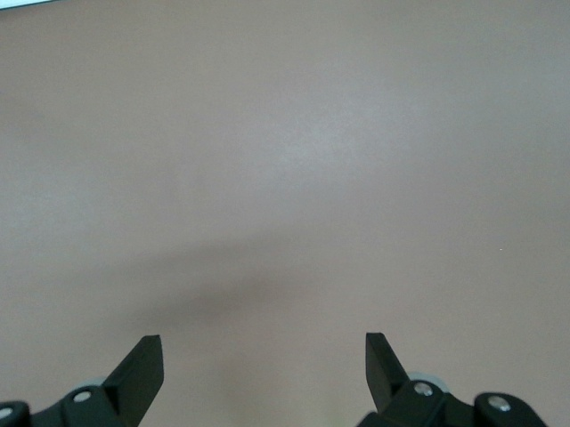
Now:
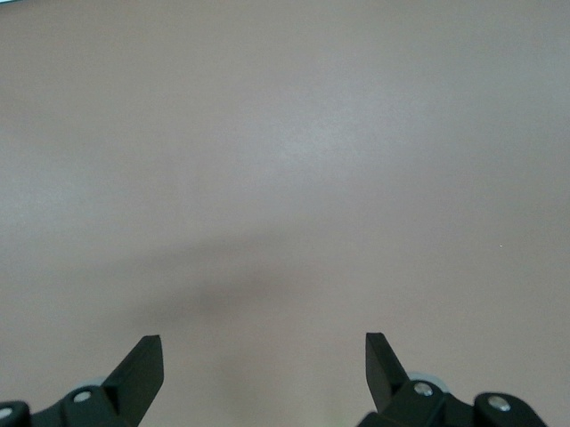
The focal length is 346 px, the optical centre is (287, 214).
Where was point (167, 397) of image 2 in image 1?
[168, 400]
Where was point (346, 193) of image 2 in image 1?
[346, 196]
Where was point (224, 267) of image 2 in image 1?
[225, 270]
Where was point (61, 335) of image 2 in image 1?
[61, 338]
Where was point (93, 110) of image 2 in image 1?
[95, 114]
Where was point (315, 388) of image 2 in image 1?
[316, 391]
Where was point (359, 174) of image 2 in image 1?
[359, 178]
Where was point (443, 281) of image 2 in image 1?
[444, 284]
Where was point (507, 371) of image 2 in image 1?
[507, 374]
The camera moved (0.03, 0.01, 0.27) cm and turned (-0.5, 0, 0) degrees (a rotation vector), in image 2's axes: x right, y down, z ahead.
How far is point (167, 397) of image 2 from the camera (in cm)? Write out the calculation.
Match in image 1: (168, 400)
Lens distortion: small
Corrected for the turn = (168, 400) rotated by (0.5, 0, 0) degrees = (169, 396)
Disparity in x = 169 - 167 = 2 px, too small to triangulate
Depth ≈ 66.3 cm
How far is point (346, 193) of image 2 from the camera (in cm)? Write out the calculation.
Match in image 1: (346, 196)
Lens distortion: small
Corrected for the turn = (346, 196) rotated by (0.5, 0, 0) degrees = (346, 193)
Disparity in x = 346 - 346 = 0 px, too small to triangulate
Depth ≈ 63.1 cm
